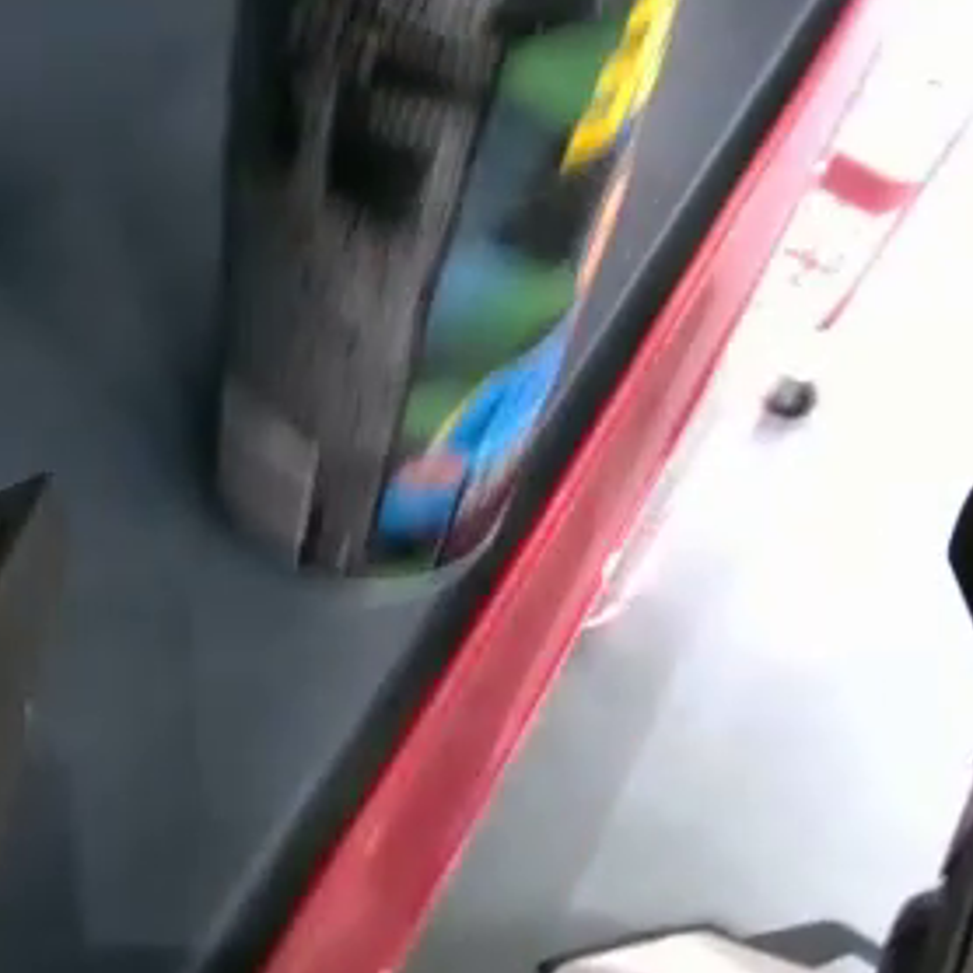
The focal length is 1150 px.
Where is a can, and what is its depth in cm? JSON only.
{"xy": [453, 43], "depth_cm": 14.0}
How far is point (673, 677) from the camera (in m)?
1.35
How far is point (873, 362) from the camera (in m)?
1.70
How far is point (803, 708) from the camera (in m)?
1.37
